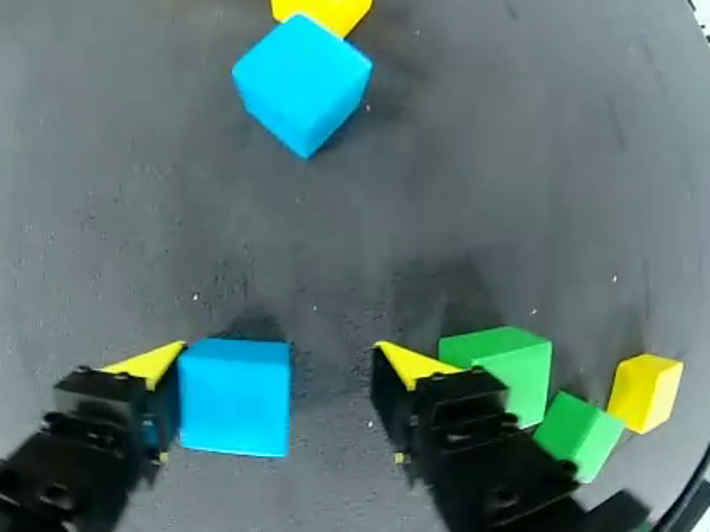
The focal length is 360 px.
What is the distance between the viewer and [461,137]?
0.124 m

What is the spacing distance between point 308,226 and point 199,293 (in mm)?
44

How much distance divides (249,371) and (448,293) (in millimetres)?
73

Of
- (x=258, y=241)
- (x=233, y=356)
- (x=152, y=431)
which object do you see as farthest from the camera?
(x=258, y=241)

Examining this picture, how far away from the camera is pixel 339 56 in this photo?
0.087 meters

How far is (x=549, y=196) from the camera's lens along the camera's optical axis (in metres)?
0.130

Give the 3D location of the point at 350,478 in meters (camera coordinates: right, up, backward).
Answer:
(0.002, -0.084, -0.123)

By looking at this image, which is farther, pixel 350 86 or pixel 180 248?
pixel 180 248

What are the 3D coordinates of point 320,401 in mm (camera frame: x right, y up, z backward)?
(-11, -48, -120)

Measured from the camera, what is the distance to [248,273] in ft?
0.379

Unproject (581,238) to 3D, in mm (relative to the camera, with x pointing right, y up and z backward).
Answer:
(100, 8, -133)

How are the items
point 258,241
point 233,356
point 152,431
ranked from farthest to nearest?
point 258,241 > point 233,356 > point 152,431

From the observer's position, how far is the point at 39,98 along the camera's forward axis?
0.325 ft

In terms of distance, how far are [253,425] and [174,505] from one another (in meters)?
0.083

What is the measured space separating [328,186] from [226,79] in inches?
2.20

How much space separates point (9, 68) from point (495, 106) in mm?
238

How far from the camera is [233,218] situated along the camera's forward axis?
0.114m

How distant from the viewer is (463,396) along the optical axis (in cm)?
7.7

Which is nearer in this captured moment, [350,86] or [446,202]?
[350,86]

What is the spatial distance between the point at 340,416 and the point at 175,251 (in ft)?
0.272

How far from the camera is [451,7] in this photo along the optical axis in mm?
123

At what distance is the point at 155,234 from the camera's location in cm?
11.0
